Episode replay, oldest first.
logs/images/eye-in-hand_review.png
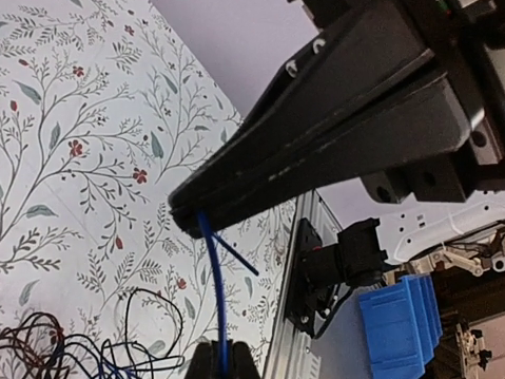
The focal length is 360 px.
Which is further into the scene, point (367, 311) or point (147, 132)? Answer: It's point (367, 311).
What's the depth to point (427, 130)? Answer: Approximately 8.5 cm.
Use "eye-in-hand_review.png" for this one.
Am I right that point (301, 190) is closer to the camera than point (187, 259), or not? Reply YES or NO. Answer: YES
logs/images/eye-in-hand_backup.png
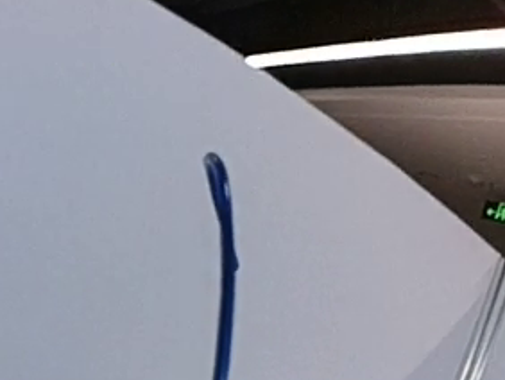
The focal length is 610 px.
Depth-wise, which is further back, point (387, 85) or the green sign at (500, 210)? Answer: The green sign at (500, 210) sits farther back.
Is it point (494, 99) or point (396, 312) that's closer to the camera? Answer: Point (396, 312).
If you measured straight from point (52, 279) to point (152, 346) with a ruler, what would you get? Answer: Close to 12.9 cm.
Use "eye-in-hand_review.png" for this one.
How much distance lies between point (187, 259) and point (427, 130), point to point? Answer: About 31.2 cm apart.
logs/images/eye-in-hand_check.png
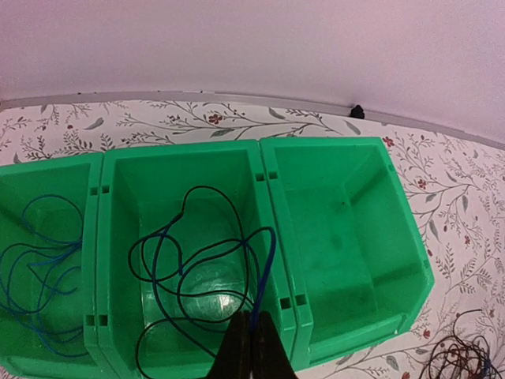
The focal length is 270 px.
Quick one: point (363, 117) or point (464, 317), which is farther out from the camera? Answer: Point (363, 117), by depth.
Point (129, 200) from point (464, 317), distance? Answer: About 39.5 cm.
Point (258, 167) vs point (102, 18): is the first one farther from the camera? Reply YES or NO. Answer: NO
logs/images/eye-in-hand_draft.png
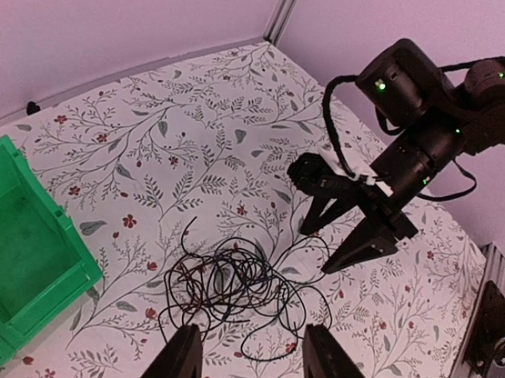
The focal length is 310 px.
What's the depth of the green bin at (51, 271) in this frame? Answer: Looks like 27.6 cm.
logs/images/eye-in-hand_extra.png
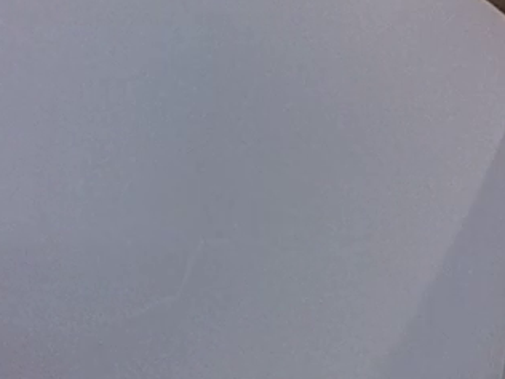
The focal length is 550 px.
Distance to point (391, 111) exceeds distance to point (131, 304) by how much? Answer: 14.7 cm.
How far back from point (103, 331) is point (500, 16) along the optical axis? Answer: It's 29.4 cm farther away.
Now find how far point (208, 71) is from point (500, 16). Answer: Somewhere around 48.1 cm.
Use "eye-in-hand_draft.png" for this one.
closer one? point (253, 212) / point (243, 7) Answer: Point (253, 212) is closest.
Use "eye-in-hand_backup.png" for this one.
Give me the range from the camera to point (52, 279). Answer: It's 51.8 cm away.
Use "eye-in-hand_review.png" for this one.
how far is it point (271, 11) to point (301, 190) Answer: I'd say 51.1 cm.
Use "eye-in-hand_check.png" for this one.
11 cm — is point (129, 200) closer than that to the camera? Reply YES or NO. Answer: NO
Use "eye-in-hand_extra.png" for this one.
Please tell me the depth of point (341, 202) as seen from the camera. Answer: Around 50.4 cm.
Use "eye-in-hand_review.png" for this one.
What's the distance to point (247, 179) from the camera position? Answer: Somewhere near 8.7 cm.
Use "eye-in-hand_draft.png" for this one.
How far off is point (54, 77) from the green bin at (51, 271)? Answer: Roughly 30.2 cm in a straight line.
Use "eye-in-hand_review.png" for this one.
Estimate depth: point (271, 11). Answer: I'd estimate 51.6 cm.
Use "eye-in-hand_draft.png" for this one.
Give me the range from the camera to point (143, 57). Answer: Looks like 50.5 cm.
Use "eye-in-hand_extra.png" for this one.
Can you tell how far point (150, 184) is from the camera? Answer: 39.2 cm from the camera.
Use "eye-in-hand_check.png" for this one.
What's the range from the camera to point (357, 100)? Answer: Estimated at 37.5 cm.
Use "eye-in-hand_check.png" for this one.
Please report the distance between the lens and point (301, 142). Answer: Looks like 21.1 cm.
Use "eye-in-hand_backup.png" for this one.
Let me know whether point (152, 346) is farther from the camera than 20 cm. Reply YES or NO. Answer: YES
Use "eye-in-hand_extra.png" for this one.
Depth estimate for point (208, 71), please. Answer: That's 41.1 cm.
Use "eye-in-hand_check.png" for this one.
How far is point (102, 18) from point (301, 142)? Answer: My estimate is 26.9 cm.
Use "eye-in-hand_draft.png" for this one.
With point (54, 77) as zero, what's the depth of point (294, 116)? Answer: 14.9 cm behind.
